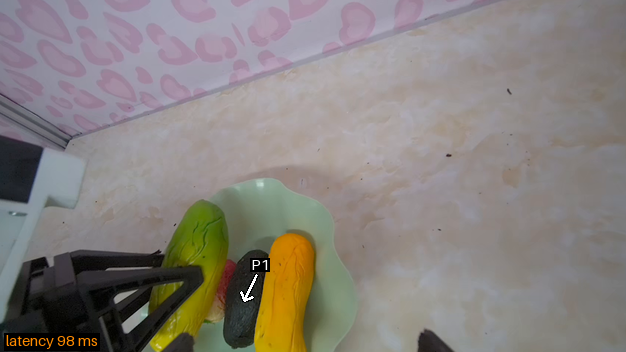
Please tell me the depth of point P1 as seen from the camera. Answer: 0.239m
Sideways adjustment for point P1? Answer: left 0.054m
